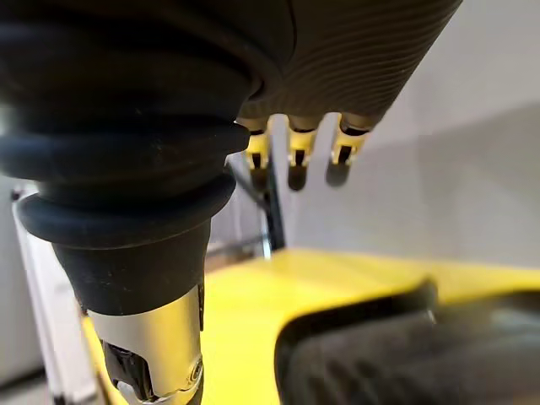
> Is pixel (x=338, y=164) located more distant from the camera compared to pixel (x=319, y=87)? (yes/no)
yes
> Tell me how far it is between pixel (x=173, y=95) and pixel (x=300, y=29). Answer in a sentence.
The vector from pixel (x=173, y=95) to pixel (x=300, y=29) has a length of 32 mm.
> How much farther into the scene does pixel (x=195, y=356) lie than pixel (x=173, y=95)? Answer in a sentence.
The extra depth of pixel (x=195, y=356) over pixel (x=173, y=95) is 40 mm.
> How far would I have to move to get from pixel (x=338, y=164) to pixel (x=126, y=364) in a straight line? Answer in a sentence.
The 3D distance between pixel (x=338, y=164) and pixel (x=126, y=364) comes to 136 mm.
> Quick one: pixel (x=126, y=364) or pixel (x=293, y=175), which is farther out from the camera? Answer in a sentence.
When pixel (x=293, y=175) and pixel (x=126, y=364) are compared by camera distance, the farther is pixel (x=293, y=175).
> Where along the depth axis is pixel (x=300, y=29), counting from the camera? Answer in a sentence.
In this image, the depth of pixel (x=300, y=29) is roughly 56 mm.
> Based on this photo, what's the distance between pixel (x=319, y=87) and pixel (x=293, y=175)? Answer in a sentence.
The direct distance between pixel (x=319, y=87) and pixel (x=293, y=175) works out to 97 mm.
